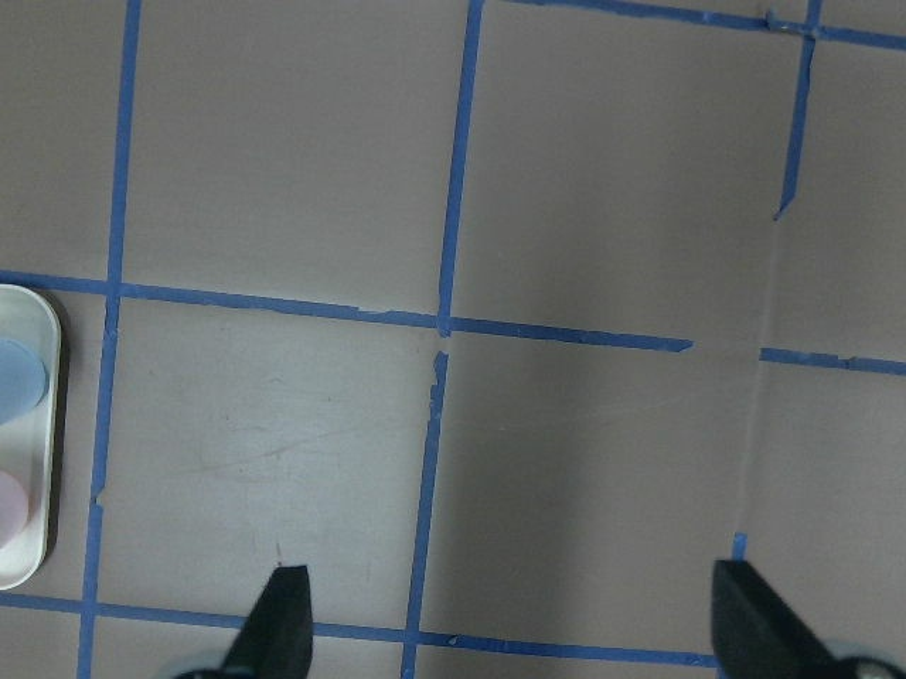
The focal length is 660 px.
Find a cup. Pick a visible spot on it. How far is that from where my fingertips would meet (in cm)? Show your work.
Where the fingertips would meet: pixel (507, 577), depth ≈ 16.0 cm
Cup: pixel (23, 375), depth ≈ 45.5 cm
Ahead = object depth - fingertip depth = 45.5 - 16.0 = 29.5 cm
Right of the fingertips ≈ -31.4 cm
Down from the fingertips ≈ -3.4 cm
Straight-line distance = √(ahead² + right² + down²) = √(29.5² + (-31.4)² + (-3.4)²) = 43.2 cm
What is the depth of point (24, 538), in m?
0.477
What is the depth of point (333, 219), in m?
0.474
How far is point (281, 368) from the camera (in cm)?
48.0
